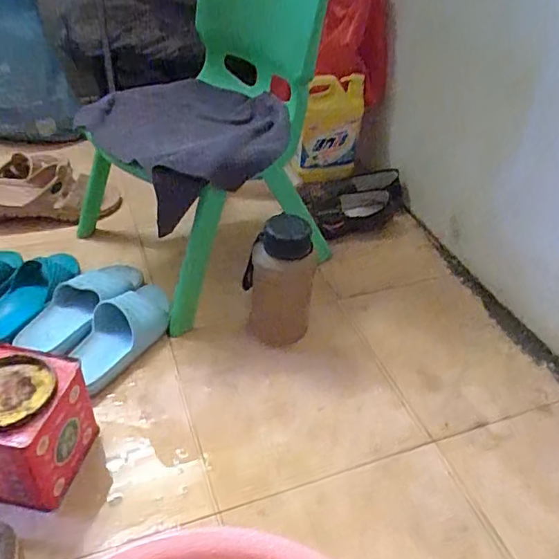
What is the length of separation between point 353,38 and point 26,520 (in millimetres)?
1095

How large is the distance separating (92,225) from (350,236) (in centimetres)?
51.3

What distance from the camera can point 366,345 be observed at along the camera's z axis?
0.844m

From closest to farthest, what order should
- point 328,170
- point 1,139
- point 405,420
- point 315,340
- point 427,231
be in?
point 405,420 < point 315,340 < point 427,231 < point 328,170 < point 1,139

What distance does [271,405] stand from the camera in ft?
2.443

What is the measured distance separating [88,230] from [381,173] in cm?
63.5

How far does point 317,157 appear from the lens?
1200 millimetres

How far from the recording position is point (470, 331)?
90.3cm

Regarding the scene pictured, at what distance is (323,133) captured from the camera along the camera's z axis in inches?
46.98

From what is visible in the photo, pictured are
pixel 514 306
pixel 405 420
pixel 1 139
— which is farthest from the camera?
pixel 1 139

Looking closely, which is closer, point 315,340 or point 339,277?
point 315,340

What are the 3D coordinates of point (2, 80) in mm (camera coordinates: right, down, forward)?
(-644, -462, 1227)

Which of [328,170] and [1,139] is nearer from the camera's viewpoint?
[328,170]

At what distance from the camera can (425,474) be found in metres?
0.673

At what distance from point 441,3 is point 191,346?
0.821 metres

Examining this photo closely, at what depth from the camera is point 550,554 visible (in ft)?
1.988

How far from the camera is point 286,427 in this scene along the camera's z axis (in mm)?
719

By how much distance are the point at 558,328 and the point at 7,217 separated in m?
1.000

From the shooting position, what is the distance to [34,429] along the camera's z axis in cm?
54.2

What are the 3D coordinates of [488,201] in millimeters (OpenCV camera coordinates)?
(390, -145, 983)

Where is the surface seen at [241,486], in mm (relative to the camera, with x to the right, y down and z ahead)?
(-46, 255, 650)

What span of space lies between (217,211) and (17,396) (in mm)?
350

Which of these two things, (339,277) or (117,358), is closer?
(117,358)
